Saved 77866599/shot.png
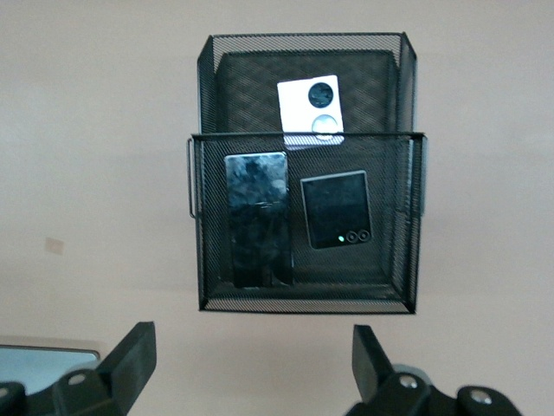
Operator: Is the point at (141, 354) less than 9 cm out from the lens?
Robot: no
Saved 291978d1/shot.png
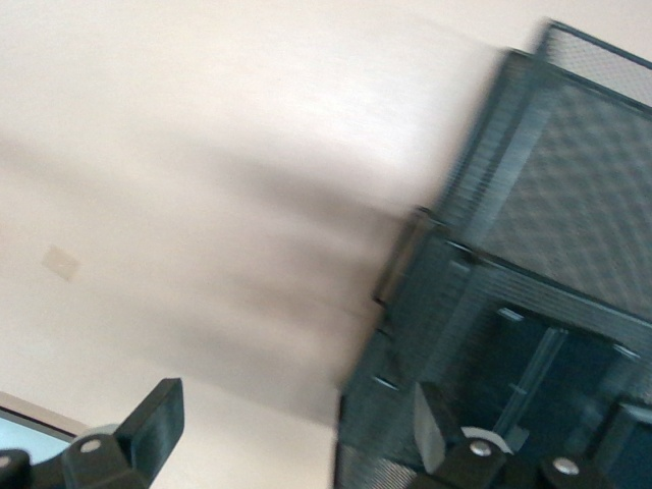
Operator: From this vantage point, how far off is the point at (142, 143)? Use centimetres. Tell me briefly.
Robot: 32 cm or so.
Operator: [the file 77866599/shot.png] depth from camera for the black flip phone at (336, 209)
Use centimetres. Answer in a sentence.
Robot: I'd estimate 38 cm.
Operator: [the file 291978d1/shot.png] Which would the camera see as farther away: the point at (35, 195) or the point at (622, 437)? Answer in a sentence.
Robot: It would be the point at (35, 195).
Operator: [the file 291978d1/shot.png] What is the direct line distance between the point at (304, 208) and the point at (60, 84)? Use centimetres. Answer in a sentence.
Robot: It comes to 22 cm.
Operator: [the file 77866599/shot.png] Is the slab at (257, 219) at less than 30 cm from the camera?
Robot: no
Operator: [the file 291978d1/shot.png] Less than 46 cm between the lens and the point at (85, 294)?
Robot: yes
